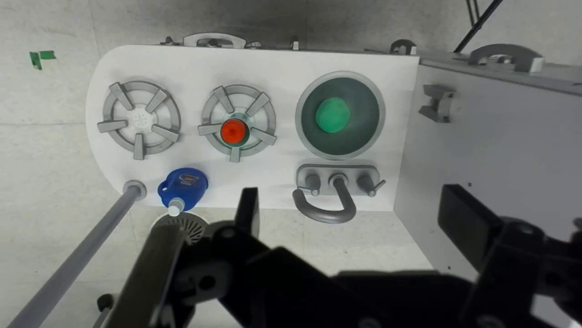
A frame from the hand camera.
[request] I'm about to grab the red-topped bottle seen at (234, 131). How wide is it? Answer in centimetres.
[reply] 4.8 centimetres
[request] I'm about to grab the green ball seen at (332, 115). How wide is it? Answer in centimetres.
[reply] 6.2 centimetres
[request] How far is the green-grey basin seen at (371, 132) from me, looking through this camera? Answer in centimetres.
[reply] 62.3 centimetres
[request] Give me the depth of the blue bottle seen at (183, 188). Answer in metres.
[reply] 0.595 metres
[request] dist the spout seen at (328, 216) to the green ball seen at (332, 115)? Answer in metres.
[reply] 0.205 metres
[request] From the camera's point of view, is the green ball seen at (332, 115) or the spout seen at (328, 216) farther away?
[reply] the green ball
